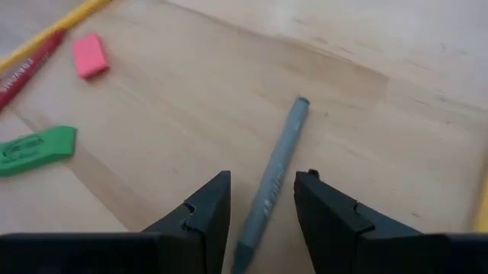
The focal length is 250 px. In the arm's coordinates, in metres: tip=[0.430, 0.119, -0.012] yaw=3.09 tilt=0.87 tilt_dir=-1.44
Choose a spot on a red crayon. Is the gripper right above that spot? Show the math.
Red crayon: pixel (23, 68)
Going straight down, the gripper lands at: (265, 181)
Error right in the picture ≈ -0.179 m
Error up in the picture ≈ 0.098 m
Picture right, in the arm's axes = (cos(yaw), sin(yaw)) = (cos(3.09), sin(3.09)) = (-0.999, 0.052)
Picture up, in the arm's axes = (-sin(yaw), cos(yaw)) = (-0.052, -0.999)
Move = error right * picture right + error up * picture up = -0.179 * (-0.999, 0.052) + 0.098 * (-0.052, -0.999) = (0.174, -0.107) m
Goal = tip + move = (0.430, 0.119) + (0.174, -0.107) = (0.604, 0.012) m
Distance to move = sqrt(0.174^2 + (-0.107)^2) = 0.204 m
Lined up (within 0.02 m)? 0.204 >= 0.02, so no
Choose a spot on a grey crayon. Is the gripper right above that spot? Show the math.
Grey crayon: pixel (280, 156)
Going straight down, the gripper lands at: (265, 181)
Error right in the picture ≈ 0.007 m
Error up in the picture ≈ 0.011 m
Picture right, in the arm's axes = (cos(yaw), sin(yaw)) = (cos(3.09), sin(3.09)) = (-0.999, 0.052)
Picture up, in the arm's axes = (-sin(yaw), cos(yaw)) = (-0.052, -0.999)
Move = error right * picture right + error up * picture up = 0.007 * (-0.999, 0.052) + 0.011 * (-0.052, -0.999) = (-0.008, -0.011) m
Goal = tip + move = (0.430, 0.119) + (-0.008, -0.011) = (0.422, 0.108) m
Distance to move = sqrt((-0.008)^2 + (-0.011)^2) = 0.014 m
Lined up (within 0.02 m)? 0.014 < 0.02, so yes
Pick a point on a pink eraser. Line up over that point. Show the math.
Pink eraser: pixel (90, 55)
Going straight down, the gripper lands at: (265, 181)
Error right in the picture ≈ -0.119 m
Error up in the picture ≈ 0.098 m
Picture right, in the arm's axes = (cos(yaw), sin(yaw)) = (cos(3.09), sin(3.09)) = (-0.999, 0.052)
Picture up, in the arm's axes = (-sin(yaw), cos(yaw)) = (-0.052, -0.999)
Move = error right * picture right + error up * picture up = -0.119 * (-0.999, 0.052) + 0.098 * (-0.052, -0.999) = (0.114, -0.104) m
Goal = tip + move = (0.430, 0.119) + (0.114, -0.104) = (0.544, 0.015) m
Distance to move = sqrt(0.114^2 + (-0.104)^2) = 0.154 m
Already lined up (within 0.02 m)? 0.154 >= 0.02, so no
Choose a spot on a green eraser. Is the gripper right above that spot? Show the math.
Green eraser: pixel (34, 149)
Going straight down, the gripper lands at: (265, 181)
Error right in the picture ≈ -0.129 m
Error up in the picture ≈ 0.024 m
Picture right, in the arm's axes = (cos(yaw), sin(yaw)) = (cos(3.09), sin(3.09)) = (-0.999, 0.052)
Picture up, in the arm's axes = (-sin(yaw), cos(yaw)) = (-0.052, -0.999)
Move = error right * picture right + error up * picture up = -0.129 * (-0.999, 0.052) + 0.024 * (-0.052, -0.999) = (0.128, -0.031) m
Goal = tip + move = (0.430, 0.119) + (0.128, -0.031) = (0.558, 0.088) m
Distance to move = sqrt(0.128^2 + (-0.031)^2) = 0.132 m
Lined up (within 0.02 m)? 0.132 >= 0.02, so no
